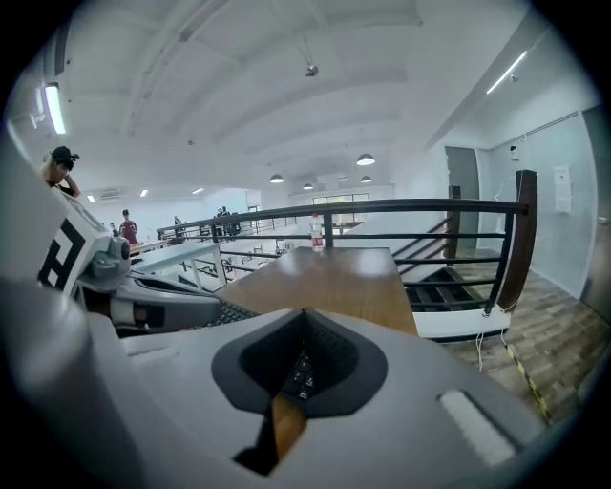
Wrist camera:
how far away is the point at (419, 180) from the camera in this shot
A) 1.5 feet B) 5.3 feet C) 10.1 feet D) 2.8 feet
C

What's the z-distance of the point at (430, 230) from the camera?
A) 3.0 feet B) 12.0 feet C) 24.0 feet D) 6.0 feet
D

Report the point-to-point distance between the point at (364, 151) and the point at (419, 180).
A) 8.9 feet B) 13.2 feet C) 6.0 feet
A

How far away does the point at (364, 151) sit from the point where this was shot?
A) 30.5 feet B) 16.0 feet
B

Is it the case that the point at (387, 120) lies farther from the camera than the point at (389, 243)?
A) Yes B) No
A

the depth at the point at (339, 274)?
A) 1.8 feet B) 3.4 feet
A

